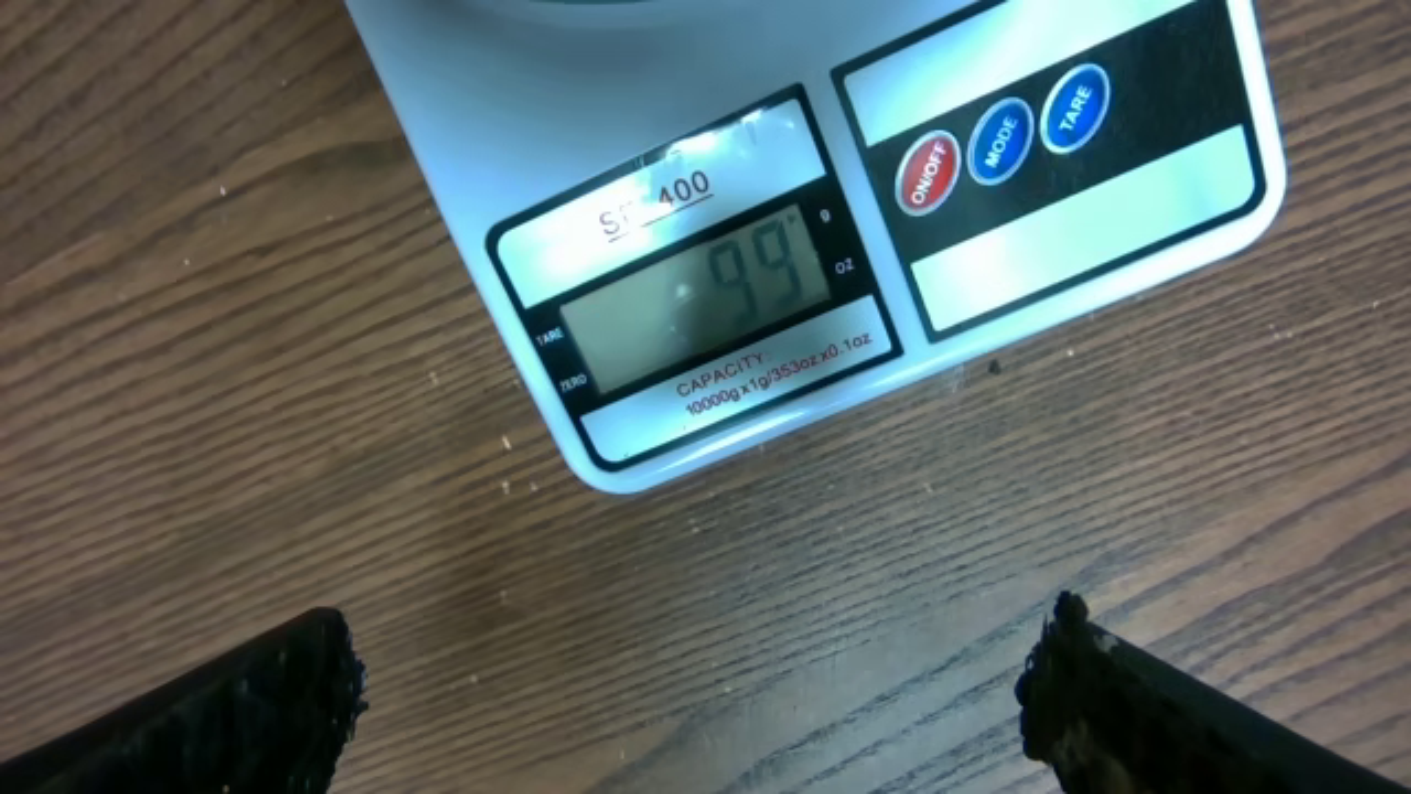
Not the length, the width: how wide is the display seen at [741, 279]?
about 2.0 centimeters
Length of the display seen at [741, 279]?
about 5.1 centimeters
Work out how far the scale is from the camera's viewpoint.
about 13.8 centimeters
